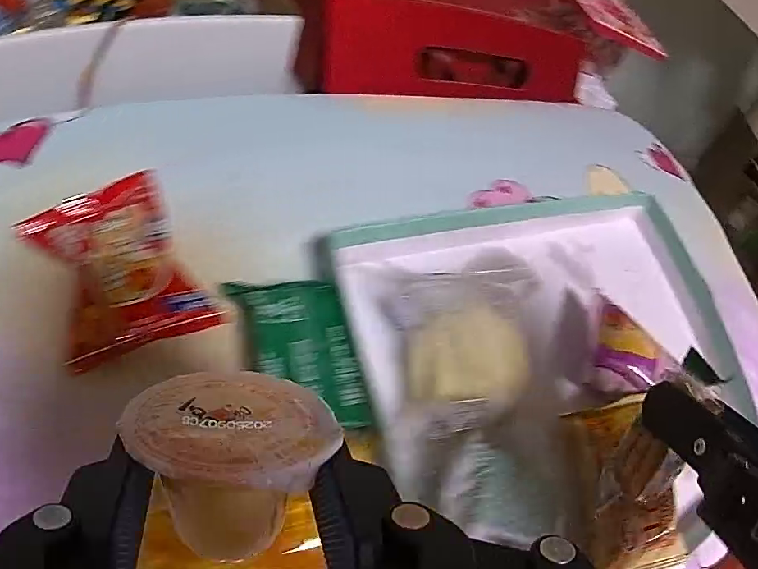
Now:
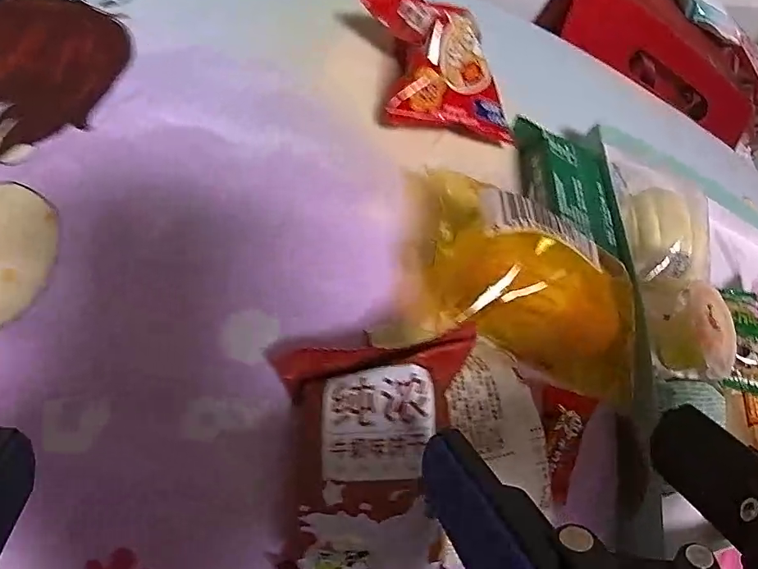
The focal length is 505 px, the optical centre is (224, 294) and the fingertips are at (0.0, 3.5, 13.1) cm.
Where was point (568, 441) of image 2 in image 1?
out of view
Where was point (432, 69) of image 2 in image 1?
[92, 305]
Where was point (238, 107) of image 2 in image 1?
out of view
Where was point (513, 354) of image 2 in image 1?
out of view
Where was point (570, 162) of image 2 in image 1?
[290, 320]
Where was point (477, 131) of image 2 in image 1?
[179, 327]
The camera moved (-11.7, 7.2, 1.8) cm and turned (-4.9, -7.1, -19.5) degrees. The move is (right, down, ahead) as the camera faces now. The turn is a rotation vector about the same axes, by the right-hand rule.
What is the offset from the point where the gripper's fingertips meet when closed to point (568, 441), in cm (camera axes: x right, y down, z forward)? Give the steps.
Same point in image 1: out of view, so can't triangulate
Depth by eye ≈ 15.3 cm
Right of the camera ≈ 13.1 cm
Down from the camera ≈ 5.6 cm
From the fingertips = (right, down, depth) - fingertips = (13.1, 5.6, 15.3) - (0.0, 3.5, 13.1) = (13.1, 2.1, 2.2) cm
Between the fingers? no
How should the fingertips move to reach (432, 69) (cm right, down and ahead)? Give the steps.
Same point in image 1: (92, 305)
Lens distortion: too large to triangulate
Depth by eye ≈ 19.6 cm
Right of the camera ≈ 9.3 cm
Down from the camera ≈ -10.1 cm
From the fingertips = (right, down, depth) - fingertips = (9.3, -10.1, 19.6) - (0.0, 3.5, 13.1) = (9.3, -13.6, 6.5) cm
Between the fingers? no
